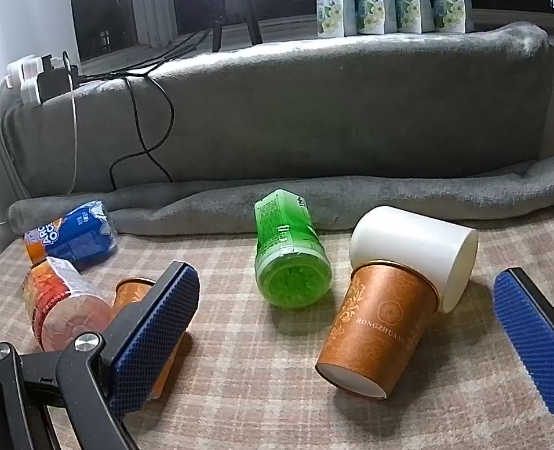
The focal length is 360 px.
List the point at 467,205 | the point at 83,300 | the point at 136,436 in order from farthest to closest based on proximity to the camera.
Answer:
1. the point at 467,205
2. the point at 83,300
3. the point at 136,436

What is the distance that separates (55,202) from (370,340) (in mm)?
499

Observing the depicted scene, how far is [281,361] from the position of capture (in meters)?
0.278

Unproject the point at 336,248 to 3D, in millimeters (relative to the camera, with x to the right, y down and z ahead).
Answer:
(64, 25, 383)

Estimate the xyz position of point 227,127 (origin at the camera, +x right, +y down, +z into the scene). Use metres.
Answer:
(-0.061, -0.114, 0.413)

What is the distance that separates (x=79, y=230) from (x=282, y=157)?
10.82 inches

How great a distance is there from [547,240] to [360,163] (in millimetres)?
238

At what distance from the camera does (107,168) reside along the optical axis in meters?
0.483

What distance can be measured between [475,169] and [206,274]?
344mm

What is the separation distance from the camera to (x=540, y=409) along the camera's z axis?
0.174 m

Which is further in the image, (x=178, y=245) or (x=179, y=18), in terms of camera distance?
(x=179, y=18)

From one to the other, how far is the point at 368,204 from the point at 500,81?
211 mm

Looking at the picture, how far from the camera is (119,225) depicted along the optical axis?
465mm

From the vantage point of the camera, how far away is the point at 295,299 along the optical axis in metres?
0.313

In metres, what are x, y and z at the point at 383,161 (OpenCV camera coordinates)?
(0.126, -0.074, 0.405)

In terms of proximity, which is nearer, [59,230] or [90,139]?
[59,230]

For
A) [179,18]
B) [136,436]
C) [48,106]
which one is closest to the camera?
[136,436]

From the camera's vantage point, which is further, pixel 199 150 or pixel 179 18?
pixel 179 18

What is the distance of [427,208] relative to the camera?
363 millimetres

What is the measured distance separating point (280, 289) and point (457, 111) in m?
0.276

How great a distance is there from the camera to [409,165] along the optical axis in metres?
0.402

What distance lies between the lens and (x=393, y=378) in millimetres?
210

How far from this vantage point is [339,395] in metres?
0.240
